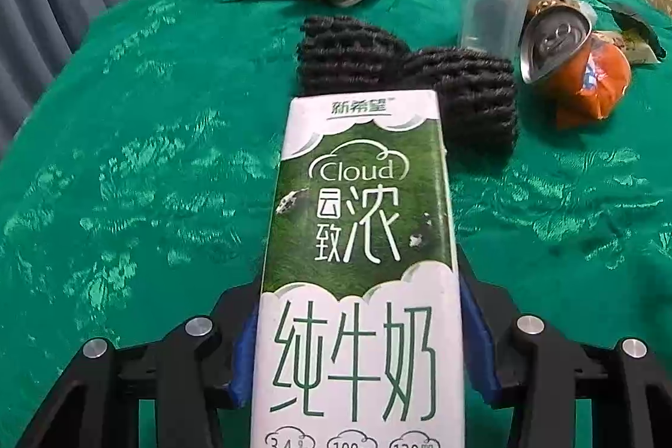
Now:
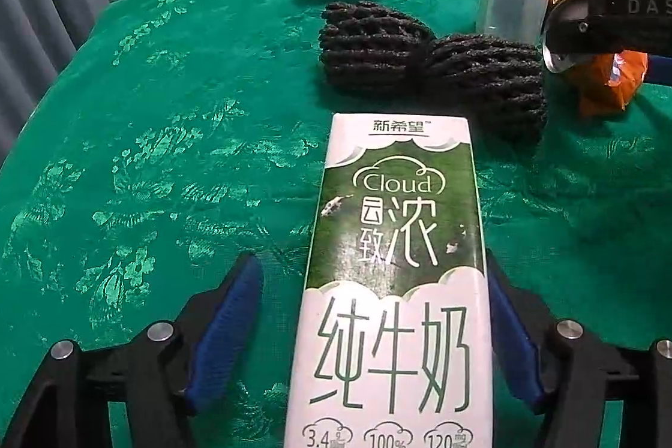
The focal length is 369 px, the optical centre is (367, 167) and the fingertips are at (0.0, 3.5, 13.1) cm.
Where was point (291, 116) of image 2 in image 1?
[269, 127]
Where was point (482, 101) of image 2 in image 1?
[452, 114]
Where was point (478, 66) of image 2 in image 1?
[448, 79]
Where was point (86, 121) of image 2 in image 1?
[77, 127]
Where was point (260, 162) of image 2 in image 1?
[237, 172]
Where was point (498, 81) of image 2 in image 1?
[467, 95]
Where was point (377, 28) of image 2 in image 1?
[351, 41]
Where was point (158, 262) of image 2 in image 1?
[140, 267]
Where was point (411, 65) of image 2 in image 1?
[384, 78]
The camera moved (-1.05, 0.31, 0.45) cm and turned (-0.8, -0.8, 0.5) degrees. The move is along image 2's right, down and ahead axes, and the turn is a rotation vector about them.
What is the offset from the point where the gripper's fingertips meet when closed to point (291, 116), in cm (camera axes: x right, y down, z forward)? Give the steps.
Match in image 1: (269, 127)
Lens distortion: too large to triangulate
Estimated depth: about 18.8 cm
Right of the camera = (x - centre x) * depth / focal length = (291 - 367) * 18.8 / 369 = -3.9 cm
Down from the camera = (y - centre y) * depth / focal length = (116 - 167) * 18.8 / 369 = -2.6 cm
From the fingertips = (right, down, depth) - fingertips = (-3.9, -2.6, 18.8) - (0.0, 3.5, 13.1) = (-3.9, -6.1, 5.7) cm
Between the fingers? no
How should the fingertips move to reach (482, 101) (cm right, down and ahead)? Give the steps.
Match in image 1: (452, 114)
Lens distortion: too large to triangulate
Estimated depth: about 15.3 cm
Right of the camera: about 5.0 cm
Down from the camera: about -2.9 cm
From the fingertips = (right, down, depth) - fingertips = (5.0, -2.9, 15.3) - (0.0, 3.5, 13.1) = (5.0, -6.4, 2.2) cm
Between the fingers? no
